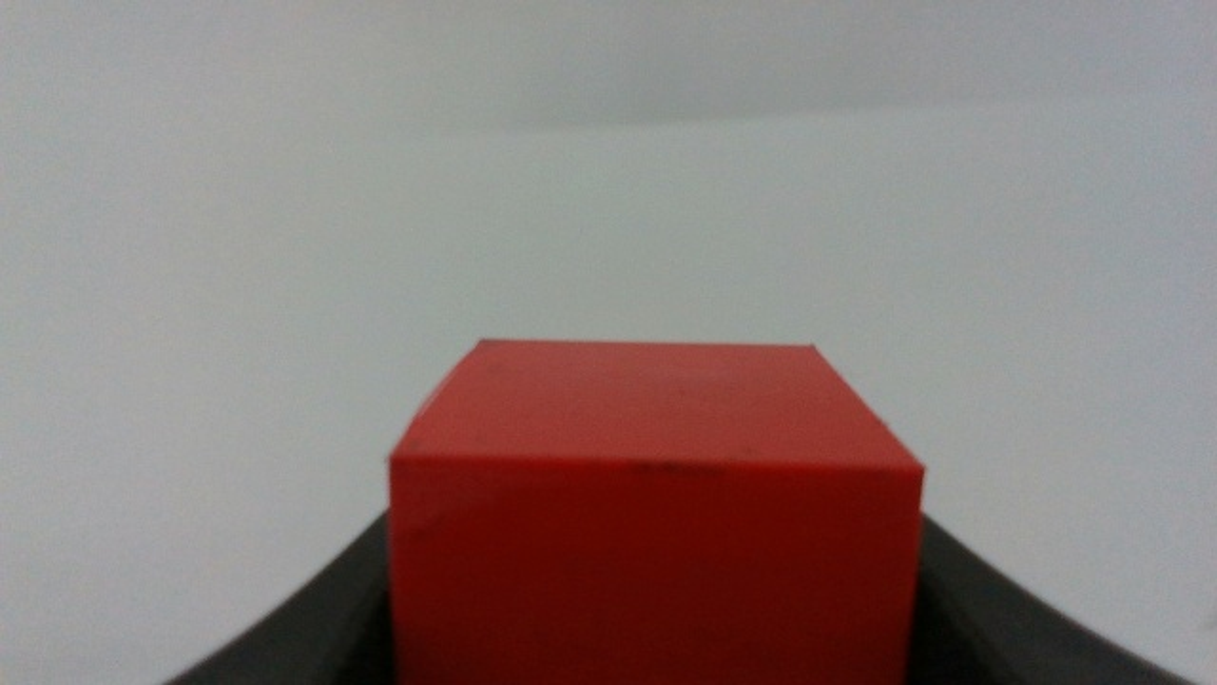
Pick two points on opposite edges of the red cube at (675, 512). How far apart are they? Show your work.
True size ≈ 5.6 cm
Edges: (390, 512), (919, 512)
Apparent size = 919 − 390 = 529 px
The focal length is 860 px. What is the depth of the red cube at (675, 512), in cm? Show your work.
Depth = focal length × true size ÷ apparent size = 860 × 5.6 ÷ 529 = 9.1 cm
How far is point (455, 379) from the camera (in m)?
0.122
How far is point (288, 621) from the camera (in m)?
0.085
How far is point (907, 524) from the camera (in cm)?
9.4
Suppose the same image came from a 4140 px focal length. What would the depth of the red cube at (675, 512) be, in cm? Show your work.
Depth = focal length × true size ÷ apparent size = 4140 × 5.6 ÷ 529 = 43.8 cm
